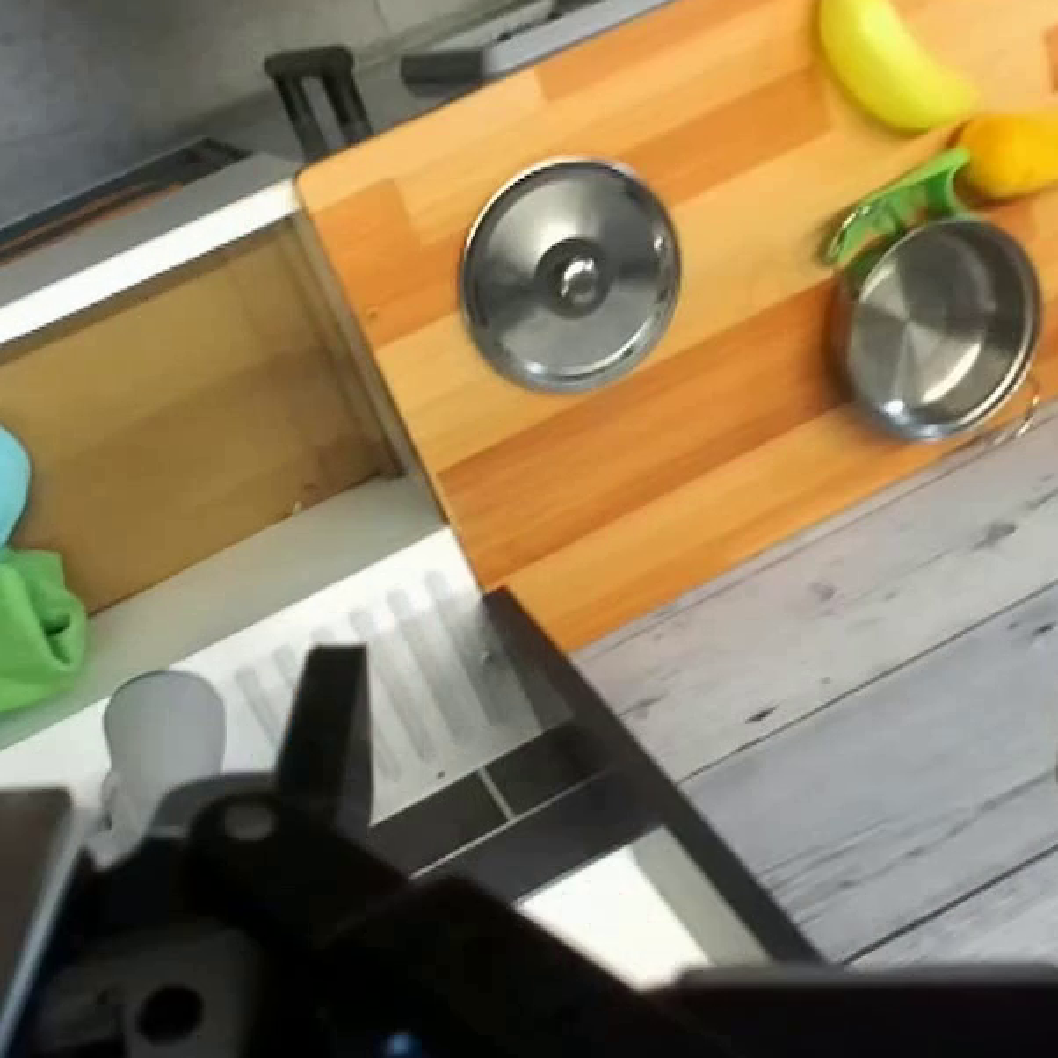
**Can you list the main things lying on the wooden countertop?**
Pot, lid, banana, orange fruit, green-handled object

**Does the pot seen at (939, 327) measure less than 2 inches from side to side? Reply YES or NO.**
NO

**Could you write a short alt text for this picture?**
A robot gripper's view of a toy kitchen with a wooden counter, a sink and some cookware.

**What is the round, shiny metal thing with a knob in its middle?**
A pot lid

